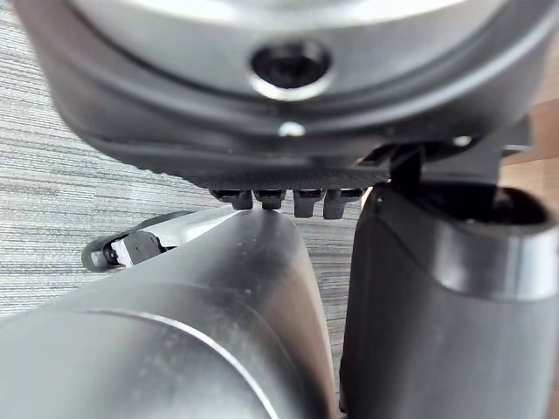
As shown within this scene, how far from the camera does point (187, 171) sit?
71 millimetres

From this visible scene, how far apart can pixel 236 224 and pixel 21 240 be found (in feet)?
1.592

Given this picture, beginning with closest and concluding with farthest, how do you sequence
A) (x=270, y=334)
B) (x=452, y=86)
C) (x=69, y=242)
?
(x=452, y=86) < (x=270, y=334) < (x=69, y=242)

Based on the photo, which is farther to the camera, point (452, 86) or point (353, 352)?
point (353, 352)

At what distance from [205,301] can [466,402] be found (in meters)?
0.052

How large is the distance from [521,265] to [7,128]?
60.4cm

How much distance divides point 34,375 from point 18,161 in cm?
53.3

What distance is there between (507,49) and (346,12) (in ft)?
0.081

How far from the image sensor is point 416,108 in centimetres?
4.3

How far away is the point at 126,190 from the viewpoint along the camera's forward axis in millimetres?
462

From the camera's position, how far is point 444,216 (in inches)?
1.76

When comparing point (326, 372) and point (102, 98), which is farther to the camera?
point (326, 372)

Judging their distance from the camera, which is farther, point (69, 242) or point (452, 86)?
point (69, 242)

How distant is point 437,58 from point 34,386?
83 mm

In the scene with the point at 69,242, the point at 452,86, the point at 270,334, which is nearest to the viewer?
the point at 452,86

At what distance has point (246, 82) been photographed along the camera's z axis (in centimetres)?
4.4

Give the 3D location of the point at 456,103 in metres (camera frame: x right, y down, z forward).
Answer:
(0.027, -0.020, 0.042)

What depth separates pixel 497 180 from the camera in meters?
0.049

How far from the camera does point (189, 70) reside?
42 millimetres

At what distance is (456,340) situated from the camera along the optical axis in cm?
4.1

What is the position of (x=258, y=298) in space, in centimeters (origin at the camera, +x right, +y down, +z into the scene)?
(-0.9, 2.0, 7.1)

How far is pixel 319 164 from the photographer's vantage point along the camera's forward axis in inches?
2.47

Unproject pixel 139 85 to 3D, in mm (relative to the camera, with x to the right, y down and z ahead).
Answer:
(-25, -23, 43)
